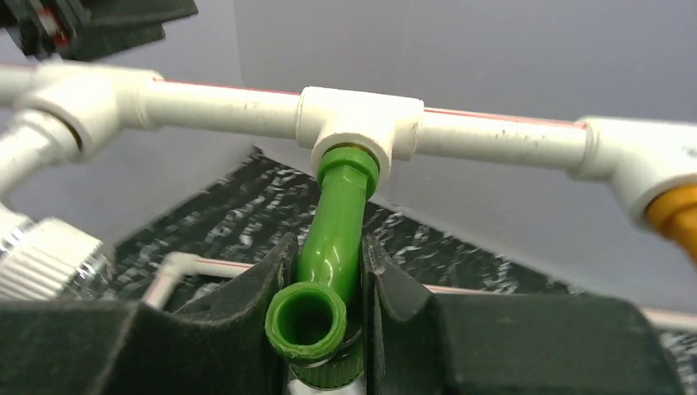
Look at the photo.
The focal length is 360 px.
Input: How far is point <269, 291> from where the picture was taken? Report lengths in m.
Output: 0.091 meters from the camera.
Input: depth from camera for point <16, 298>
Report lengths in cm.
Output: 12.9 centimeters or so.
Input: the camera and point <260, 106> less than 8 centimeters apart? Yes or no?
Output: no
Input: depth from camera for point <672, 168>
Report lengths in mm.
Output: About 154 millimeters.
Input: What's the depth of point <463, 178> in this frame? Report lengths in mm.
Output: Depth: 637 millimeters.
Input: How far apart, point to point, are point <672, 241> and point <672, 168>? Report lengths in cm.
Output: Around 3.2 centimeters.
